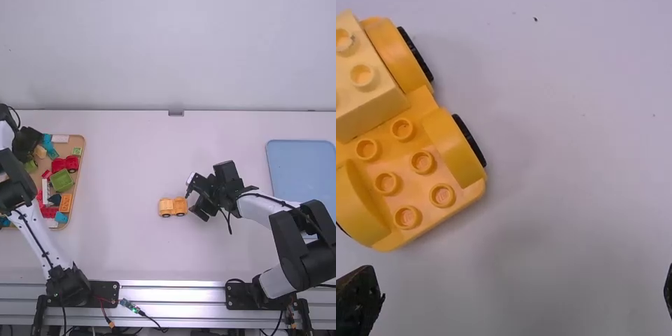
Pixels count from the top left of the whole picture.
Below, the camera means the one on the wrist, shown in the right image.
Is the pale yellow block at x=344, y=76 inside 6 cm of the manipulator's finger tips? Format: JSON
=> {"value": false}
